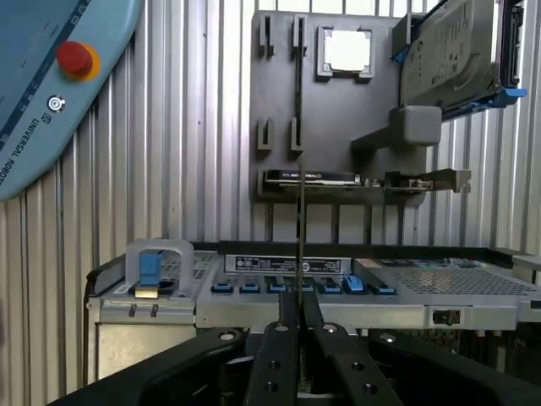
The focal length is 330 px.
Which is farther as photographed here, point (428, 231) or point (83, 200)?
point (428, 231)

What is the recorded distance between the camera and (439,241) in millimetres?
405

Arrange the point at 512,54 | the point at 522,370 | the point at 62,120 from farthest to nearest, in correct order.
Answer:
the point at 522,370
the point at 62,120
the point at 512,54

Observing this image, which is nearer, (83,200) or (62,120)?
(62,120)

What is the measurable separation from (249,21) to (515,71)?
0.27 meters

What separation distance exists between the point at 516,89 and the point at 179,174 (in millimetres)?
318

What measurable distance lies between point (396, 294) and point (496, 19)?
0.21 m

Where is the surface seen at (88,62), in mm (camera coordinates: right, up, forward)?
(-178, 142, 323)

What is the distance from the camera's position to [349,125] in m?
0.38

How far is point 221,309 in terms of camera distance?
0.22 metres

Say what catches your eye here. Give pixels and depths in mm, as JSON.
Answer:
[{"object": "processor", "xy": [347, 49], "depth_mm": 364}, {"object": "blue-framed hard drive", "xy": [449, 55], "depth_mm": 289}, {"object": "grey holder tray", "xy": [279, 109], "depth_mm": 377}, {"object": "blue pendant", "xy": [41, 93], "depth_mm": 336}]

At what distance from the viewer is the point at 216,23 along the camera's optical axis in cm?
37.7

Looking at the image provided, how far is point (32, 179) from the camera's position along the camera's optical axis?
0.35 metres

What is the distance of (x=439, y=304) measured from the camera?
23.2cm

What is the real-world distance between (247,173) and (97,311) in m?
0.22

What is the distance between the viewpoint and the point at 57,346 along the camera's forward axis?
0.38 metres

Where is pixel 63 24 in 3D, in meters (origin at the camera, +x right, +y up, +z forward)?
(-0.209, 0.184, 0.333)

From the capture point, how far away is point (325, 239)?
39.6 centimetres
